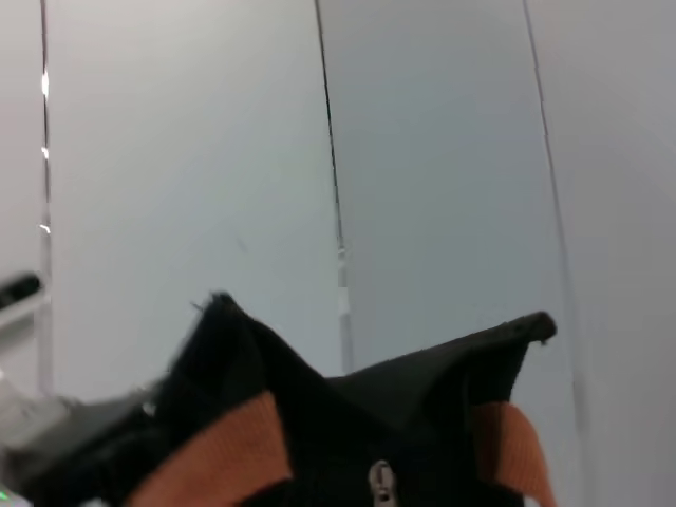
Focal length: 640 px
Which sits in front relative to the camera, the surface at <362, 31> or the surface at <542, 30>?
Should be the surface at <542, 30>.
If you measured straight from the surface at <156, 73> to the surface at <542, 30> with a ruler, what would you get, in mm?
The distance is about 491 mm.
How far does the camera sit from the surface at <560, 136>, in mm?
It's 613 mm away.
depth from camera for the surface at <607, 280>
I need it in mm.
575 mm or so.
For the log: distance between the surface at <524, 171> and the surface at <607, 280>, in mm?
The distance is about 142 mm.
Taking 1000 mm as the threshold, is the surface at <584, 172> beyond it from the camera?
no
Give the depth of the surface at <524, 171> relative to the camera. I need it in mm.
Looks like 652 mm.
